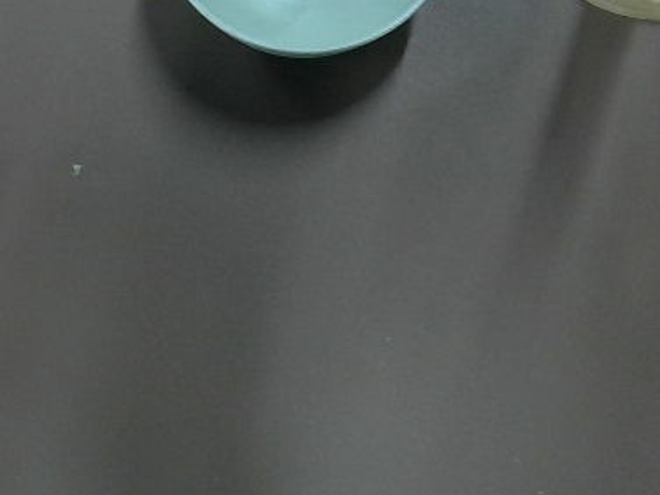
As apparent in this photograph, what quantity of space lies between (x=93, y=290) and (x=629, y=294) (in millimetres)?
260

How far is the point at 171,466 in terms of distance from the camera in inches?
15.33

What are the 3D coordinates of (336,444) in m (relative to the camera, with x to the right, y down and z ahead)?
(0.003, 0.095, 0.395)

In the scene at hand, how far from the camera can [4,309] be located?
38.8cm

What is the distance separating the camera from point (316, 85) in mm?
402

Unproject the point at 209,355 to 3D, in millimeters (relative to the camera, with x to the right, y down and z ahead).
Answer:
(-59, 53, 393)

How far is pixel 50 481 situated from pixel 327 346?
0.149 m

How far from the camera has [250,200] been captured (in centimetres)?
39.8

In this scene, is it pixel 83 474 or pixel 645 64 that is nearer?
pixel 83 474

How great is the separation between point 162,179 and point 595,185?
8.35 inches

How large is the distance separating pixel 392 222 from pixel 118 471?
17.9 centimetres

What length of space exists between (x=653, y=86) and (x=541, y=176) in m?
0.071

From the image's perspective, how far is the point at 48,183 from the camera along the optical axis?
392mm

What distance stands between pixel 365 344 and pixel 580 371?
103mm

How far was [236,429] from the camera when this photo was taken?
392mm

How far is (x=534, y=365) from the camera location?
0.402 meters

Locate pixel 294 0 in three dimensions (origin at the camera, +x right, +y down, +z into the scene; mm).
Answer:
(-18, -121, 394)

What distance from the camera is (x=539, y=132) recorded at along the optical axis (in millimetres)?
408

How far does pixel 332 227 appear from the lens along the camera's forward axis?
400 millimetres
